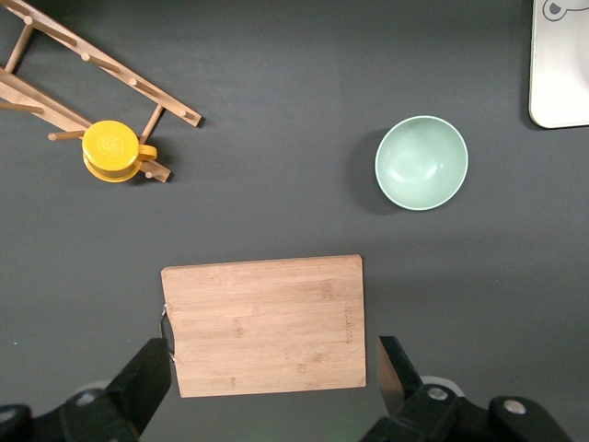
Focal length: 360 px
Tell me the distance between the camera and the yellow cup. In cm, please.
About 45.9 centimetres.
In the wrist view, how should the gripper be shifted to sit in line with the yellow cup (cm)?
Left by 22.8 centimetres; up by 12.7 centimetres.
